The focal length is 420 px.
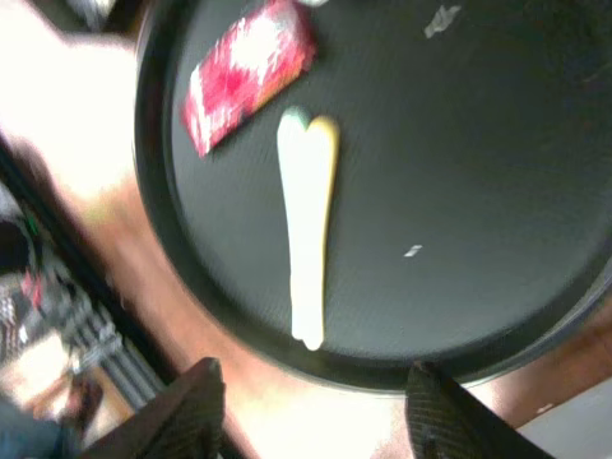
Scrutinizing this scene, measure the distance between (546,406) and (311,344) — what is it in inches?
6.99

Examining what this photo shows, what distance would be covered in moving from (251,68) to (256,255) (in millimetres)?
147

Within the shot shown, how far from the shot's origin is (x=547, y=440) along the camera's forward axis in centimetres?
27.0

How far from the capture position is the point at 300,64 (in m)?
0.290

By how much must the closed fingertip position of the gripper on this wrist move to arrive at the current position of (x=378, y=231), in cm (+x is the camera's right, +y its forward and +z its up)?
(5.2, 21.0, 3.3)

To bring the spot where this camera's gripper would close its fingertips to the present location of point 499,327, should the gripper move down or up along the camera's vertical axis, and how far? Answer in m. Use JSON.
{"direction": "down", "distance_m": 0.034}

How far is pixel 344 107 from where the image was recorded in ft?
0.969

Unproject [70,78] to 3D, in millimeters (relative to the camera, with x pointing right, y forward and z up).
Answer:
(-218, 386, 140)

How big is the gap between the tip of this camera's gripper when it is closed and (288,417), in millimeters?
311

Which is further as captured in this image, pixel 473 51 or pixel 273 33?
pixel 273 33

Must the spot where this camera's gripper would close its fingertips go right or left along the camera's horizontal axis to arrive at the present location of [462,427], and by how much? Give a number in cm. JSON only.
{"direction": "right", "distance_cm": 2.2}

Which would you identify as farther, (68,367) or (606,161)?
(68,367)

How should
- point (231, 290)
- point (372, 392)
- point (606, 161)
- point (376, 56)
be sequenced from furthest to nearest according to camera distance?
1. point (231, 290)
2. point (372, 392)
3. point (376, 56)
4. point (606, 161)

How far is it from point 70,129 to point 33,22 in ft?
0.338

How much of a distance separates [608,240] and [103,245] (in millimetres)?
422

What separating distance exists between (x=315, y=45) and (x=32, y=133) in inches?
12.27

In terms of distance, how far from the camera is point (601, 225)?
248mm

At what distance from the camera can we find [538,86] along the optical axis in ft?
0.812

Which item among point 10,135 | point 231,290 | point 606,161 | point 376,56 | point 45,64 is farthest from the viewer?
point 10,135

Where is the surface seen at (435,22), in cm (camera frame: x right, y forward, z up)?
(8.3, 26.2, 13.3)

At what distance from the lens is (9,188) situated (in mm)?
416

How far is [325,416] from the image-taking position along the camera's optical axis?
0.358 m

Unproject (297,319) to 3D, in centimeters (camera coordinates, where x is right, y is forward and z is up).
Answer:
(-0.7, 34.6, -7.5)

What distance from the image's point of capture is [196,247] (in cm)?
37.1

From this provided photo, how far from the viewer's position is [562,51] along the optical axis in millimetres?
239

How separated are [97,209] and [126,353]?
145mm

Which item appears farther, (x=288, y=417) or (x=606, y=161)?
(x=288, y=417)
